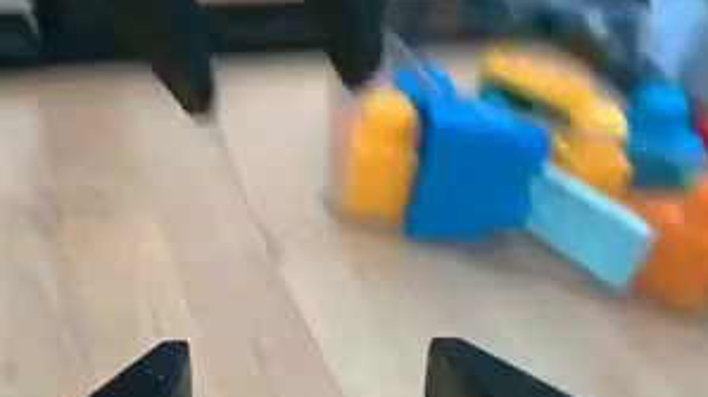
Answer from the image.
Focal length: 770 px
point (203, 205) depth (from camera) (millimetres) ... 387
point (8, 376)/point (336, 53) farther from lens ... point (8, 376)
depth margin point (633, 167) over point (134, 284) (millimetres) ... 79
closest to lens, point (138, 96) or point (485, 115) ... point (485, 115)
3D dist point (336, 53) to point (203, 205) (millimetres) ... 246
